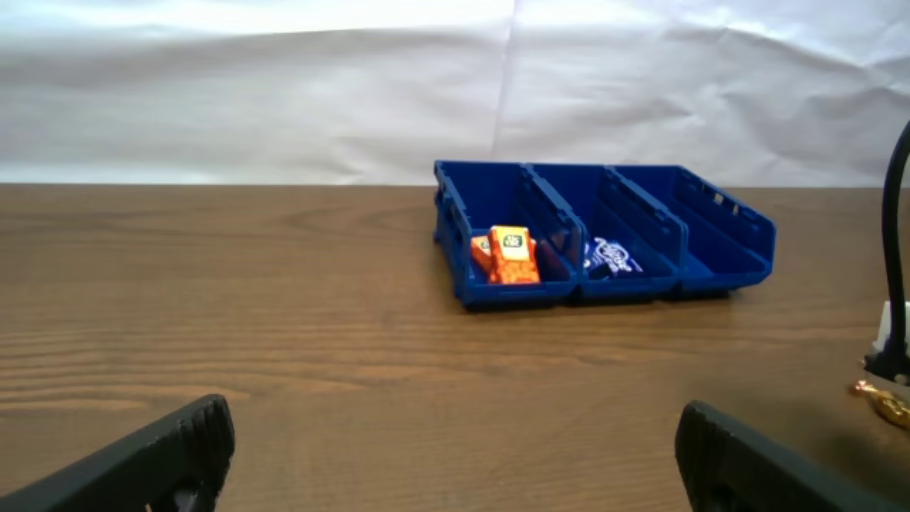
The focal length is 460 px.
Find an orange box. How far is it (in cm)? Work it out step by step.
Pixel: (514, 246)
Edges: (491, 255), (535, 255)
Size in the image = 535 - 491 = 44 px
Physical size ~ 4.0 cm
Depth = focal length * physical size / size in the image = 460 * 4.0 / 44 = 41.8 cm
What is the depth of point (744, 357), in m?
0.384
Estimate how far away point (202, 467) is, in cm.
8.9
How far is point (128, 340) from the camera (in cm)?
33.9
